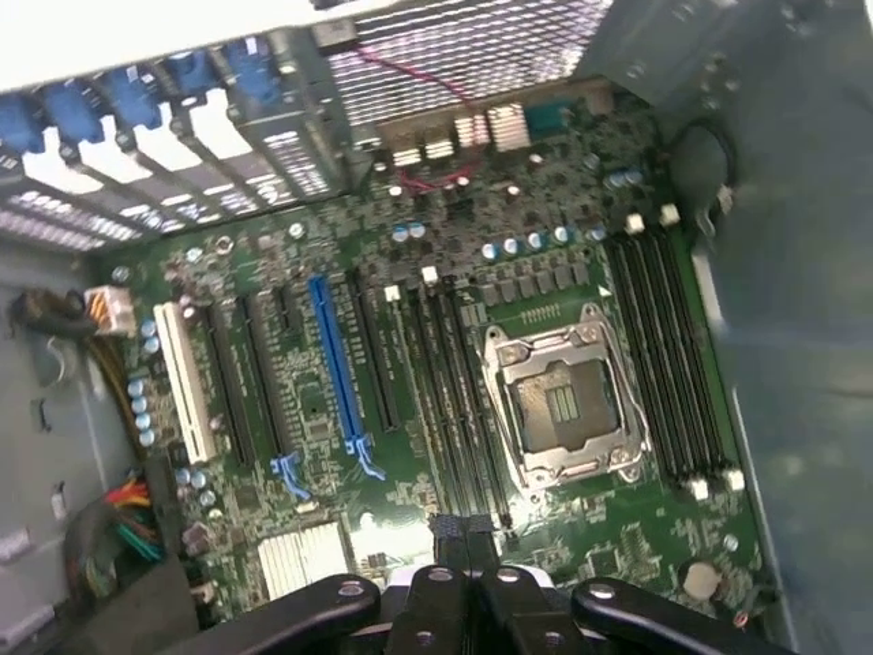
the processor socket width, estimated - 7.7 cm
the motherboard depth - 29.4 cm
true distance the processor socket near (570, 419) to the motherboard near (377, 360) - 11.3 cm
